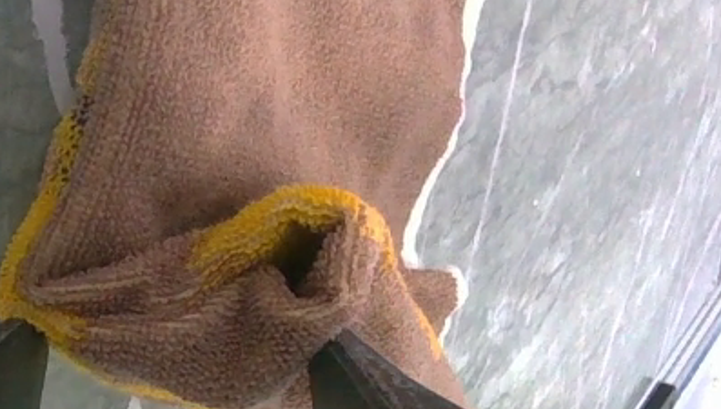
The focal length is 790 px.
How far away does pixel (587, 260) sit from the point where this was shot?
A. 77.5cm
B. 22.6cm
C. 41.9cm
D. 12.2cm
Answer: C.
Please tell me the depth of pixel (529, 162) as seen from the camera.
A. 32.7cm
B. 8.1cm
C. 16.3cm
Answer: A.
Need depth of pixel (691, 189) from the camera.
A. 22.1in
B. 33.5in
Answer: A.
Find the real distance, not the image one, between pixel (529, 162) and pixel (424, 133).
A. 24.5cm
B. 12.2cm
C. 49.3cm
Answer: B.
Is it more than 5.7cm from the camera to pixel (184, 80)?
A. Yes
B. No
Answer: A.
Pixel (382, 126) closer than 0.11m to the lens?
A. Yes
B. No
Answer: B.
